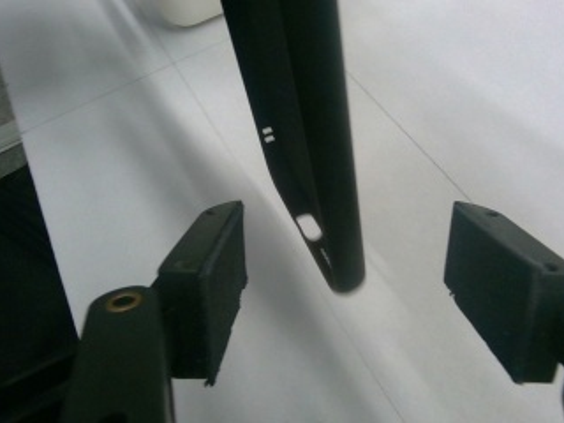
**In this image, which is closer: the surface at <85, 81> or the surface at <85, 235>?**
The surface at <85, 235>.

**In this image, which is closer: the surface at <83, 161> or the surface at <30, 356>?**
The surface at <30, 356>.

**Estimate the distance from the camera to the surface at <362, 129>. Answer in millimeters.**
Roughly 224 mm.

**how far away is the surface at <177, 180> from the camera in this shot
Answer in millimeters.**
Roughly 225 mm.

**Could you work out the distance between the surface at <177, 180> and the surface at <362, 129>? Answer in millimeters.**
Roughly 112 mm.

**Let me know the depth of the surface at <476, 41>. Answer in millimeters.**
Roughly 245 mm.

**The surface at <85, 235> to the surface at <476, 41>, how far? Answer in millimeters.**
Roughly 270 mm.

